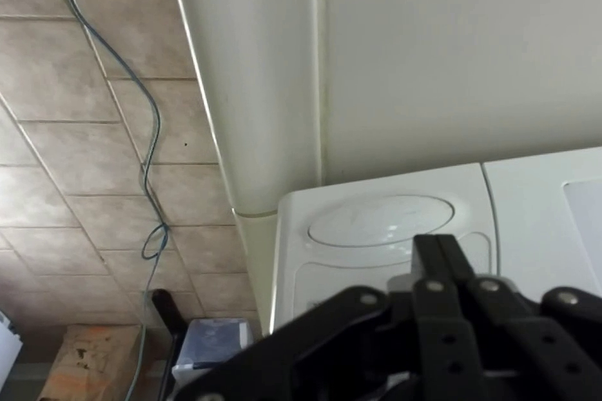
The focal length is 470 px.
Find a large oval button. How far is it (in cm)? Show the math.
Position in the image: (376, 221)
Edges: (309, 225), (453, 215)
Apparent span = √((453 − 309)² + (225 − 215)²) = 144 px
Real span ≈ 6.4 cm
Distance = focal length × real span ÷ apparent span = 470 × 6.4 ÷ 144 = 20.9 cm
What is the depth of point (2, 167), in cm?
148.4
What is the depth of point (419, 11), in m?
0.18
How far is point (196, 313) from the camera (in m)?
2.15
